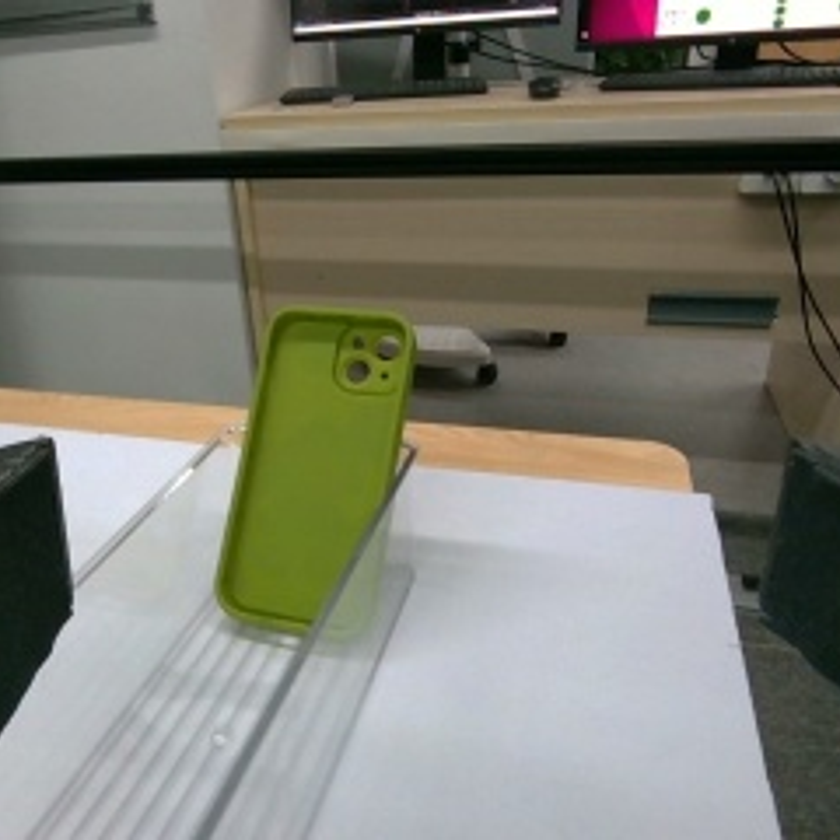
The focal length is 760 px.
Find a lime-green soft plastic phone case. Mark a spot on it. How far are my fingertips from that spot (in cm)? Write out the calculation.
Where the fingertips would meet: pixel (404, 477), depth: about 11.2 cm
Lime-green soft plastic phone case: pixel (323, 439), depth: about 36.5 cm
Ahead = object depth - fingertip depth = 36.5 - 11.2 = 25.3 cm
Right of the fingertips: about -1.8 cm
Down from the fingertips: about 0.0 cm
Distance = sqrt(ahead^2 + right^2 + down^2) = sqrt(25.3^2 + (-1.8)^2 + 0.0^2) = 25.4 cm
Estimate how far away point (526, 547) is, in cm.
39.8
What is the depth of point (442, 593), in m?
0.371
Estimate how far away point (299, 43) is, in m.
1.741
